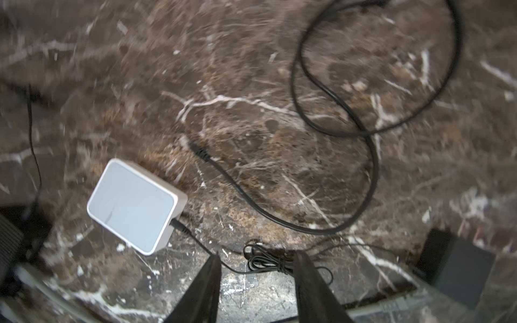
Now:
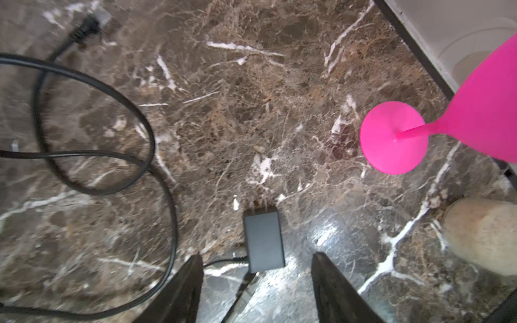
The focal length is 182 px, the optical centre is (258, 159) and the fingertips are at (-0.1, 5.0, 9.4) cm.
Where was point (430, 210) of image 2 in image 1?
out of view
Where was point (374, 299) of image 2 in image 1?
out of view
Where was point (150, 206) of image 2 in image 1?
[346, 164]
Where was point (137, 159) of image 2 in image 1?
[358, 121]
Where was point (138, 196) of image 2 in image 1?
[341, 149]
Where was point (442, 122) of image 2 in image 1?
out of view
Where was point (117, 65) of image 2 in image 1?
[384, 39]
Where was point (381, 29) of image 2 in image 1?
out of view
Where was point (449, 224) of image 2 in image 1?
out of view
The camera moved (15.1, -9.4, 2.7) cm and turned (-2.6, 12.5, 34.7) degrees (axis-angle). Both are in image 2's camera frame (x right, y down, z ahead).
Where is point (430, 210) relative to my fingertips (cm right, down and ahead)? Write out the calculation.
Same point in image 1: out of view, so can't triangulate
Depth ≈ 19.6 cm
Right of the camera ≈ 18.6 cm
Down from the camera ≈ 5.1 cm
From the fingertips = (right, down, depth) - fingertips = (18.6, 5.1, 19.6) - (-0.1, 5.0, 9.4) = (18.7, 0.1, 10.2) cm
Would closing now pinch that exact spot? no
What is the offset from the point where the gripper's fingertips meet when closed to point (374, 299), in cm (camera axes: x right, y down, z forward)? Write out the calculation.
Same point in image 1: out of view, so can't triangulate
Depth ≈ 19.0 cm
Right of the camera ≈ 12.2 cm
Down from the camera ≈ 13.8 cm
From the fingertips = (right, down, depth) - fingertips = (12.2, 13.8, 19.0) - (-0.1, 5.0, 9.4) = (12.3, 8.8, 9.6) cm
Would closing now pinch that exact spot? no
